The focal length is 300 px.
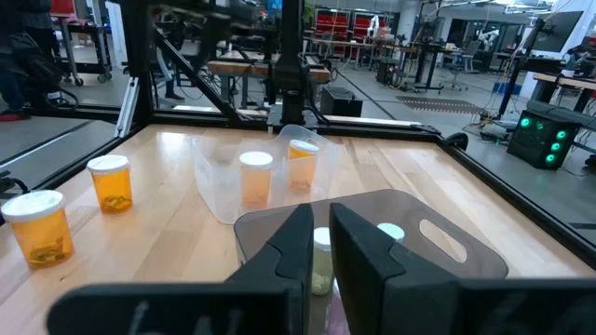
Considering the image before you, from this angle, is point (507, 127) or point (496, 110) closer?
point (507, 127)

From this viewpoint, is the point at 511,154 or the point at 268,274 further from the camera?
the point at 511,154

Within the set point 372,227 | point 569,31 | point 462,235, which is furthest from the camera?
point 569,31

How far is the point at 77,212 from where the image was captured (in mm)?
392

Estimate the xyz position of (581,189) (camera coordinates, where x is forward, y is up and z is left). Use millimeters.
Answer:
(2327, -166, -2215)

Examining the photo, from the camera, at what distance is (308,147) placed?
0.467 metres

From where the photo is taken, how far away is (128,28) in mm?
641

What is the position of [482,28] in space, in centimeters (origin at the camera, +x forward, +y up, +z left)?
(419.7, 196.9, -260.7)

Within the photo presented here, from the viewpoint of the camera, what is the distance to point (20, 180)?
0.402 m

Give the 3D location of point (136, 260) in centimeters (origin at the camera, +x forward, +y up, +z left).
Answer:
(32.4, -9.9, 17.4)

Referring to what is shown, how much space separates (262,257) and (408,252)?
3.4cm

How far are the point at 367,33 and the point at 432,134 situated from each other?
13.315 ft

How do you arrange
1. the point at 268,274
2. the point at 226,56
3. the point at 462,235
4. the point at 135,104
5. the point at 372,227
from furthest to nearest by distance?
the point at 226,56, the point at 135,104, the point at 462,235, the point at 372,227, the point at 268,274

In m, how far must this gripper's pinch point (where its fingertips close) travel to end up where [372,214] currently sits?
0.221

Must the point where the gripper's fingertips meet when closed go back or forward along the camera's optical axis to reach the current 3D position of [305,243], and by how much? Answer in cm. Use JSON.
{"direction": "back", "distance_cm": 3.5}

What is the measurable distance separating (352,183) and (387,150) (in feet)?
0.691

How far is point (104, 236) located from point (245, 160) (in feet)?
0.626

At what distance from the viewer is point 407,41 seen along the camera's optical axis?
4367 millimetres

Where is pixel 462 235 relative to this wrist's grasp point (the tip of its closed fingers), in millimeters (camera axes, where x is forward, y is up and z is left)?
(171, -45, -144)

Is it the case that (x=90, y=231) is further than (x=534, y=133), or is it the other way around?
(x=534, y=133)

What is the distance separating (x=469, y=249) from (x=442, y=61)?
522.5 centimetres

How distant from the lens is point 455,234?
0.287 metres

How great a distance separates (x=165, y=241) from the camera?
35.5cm

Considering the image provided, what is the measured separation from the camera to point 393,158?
0.646 meters

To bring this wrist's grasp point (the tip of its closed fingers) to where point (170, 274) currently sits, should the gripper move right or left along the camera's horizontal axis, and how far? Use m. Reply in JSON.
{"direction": "left", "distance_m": 0.141}

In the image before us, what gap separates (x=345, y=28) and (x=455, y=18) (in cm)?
156.1

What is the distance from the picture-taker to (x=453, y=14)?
4187 mm
